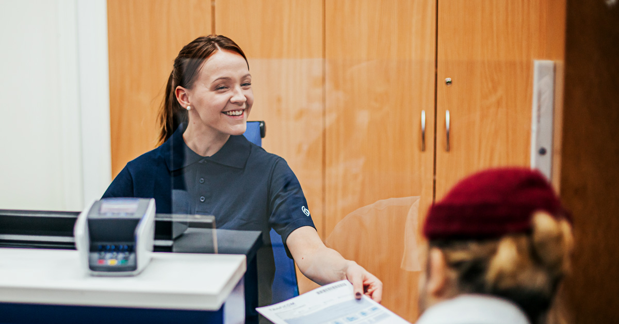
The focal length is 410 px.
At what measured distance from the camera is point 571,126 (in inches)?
59.8

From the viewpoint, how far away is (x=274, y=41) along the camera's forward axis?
168 centimetres

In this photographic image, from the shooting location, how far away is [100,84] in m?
1.71

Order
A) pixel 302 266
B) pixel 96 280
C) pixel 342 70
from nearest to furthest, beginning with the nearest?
pixel 96 280
pixel 302 266
pixel 342 70

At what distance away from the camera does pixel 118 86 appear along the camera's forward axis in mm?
1724

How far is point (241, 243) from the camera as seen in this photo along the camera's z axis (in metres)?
1.51

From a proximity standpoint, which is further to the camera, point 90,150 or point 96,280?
point 90,150

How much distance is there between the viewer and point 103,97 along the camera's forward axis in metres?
1.72

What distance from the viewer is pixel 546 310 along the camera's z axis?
490mm

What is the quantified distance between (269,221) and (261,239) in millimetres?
73

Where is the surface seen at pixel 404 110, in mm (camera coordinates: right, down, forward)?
(402, -217, 1726)

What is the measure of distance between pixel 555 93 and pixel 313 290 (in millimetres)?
1183

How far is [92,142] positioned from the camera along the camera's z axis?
1745 millimetres

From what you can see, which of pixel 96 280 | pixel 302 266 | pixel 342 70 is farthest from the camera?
pixel 342 70

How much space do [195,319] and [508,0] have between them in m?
1.58

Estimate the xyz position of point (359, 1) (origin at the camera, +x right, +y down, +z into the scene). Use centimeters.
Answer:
(21, -66, 167)

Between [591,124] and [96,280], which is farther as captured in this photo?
[591,124]

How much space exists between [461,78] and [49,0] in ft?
5.64

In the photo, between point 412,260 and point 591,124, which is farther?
point 412,260

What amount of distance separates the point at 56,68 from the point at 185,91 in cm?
58

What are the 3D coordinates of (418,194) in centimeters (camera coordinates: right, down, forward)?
(46, 14, 174)

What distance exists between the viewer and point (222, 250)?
1.45 m

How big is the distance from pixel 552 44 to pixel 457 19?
0.36 m
